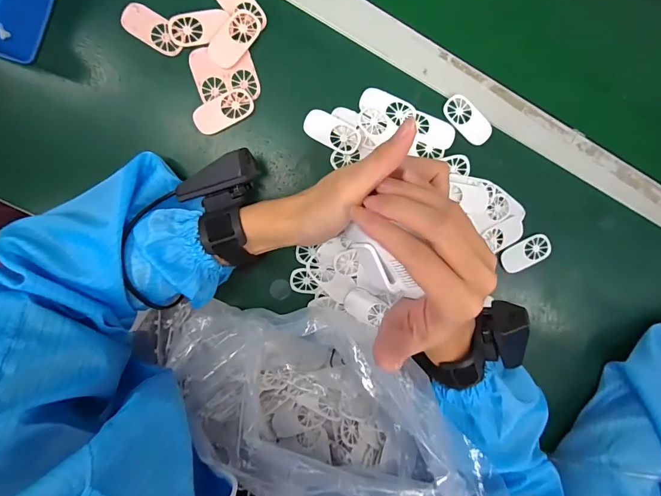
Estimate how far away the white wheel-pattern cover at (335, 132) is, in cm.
36.8
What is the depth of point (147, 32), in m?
0.341
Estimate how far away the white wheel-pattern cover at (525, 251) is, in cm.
40.5
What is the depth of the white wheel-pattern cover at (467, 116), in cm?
38.2
